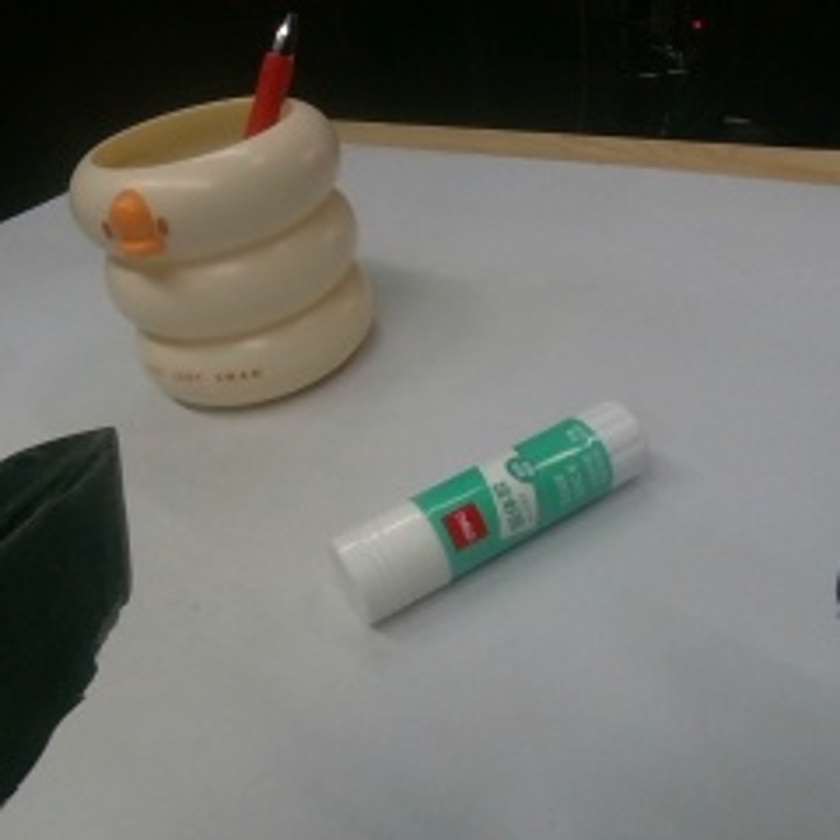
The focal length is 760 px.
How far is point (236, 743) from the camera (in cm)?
18.9
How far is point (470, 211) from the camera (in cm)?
42.5
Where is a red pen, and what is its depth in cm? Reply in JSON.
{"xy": [274, 78], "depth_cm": 29.0}
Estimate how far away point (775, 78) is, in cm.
169.5
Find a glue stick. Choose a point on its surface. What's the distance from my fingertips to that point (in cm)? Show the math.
Where the fingertips would meet: at (465, 463), depth ≈ 11.2 cm
Glue stick: at (463, 519), depth ≈ 20.6 cm
Ahead = object depth - fingertip depth = 20.6 - 11.2 = 9.4 cm
Right of the fingertips ≈ 0.7 cm
Down from the fingertips ≈ 2.1 cm
Total distance = √(ahead² + right² + down²) = √(9.4² + 0.7² + 2.1²) = 9.7 cm
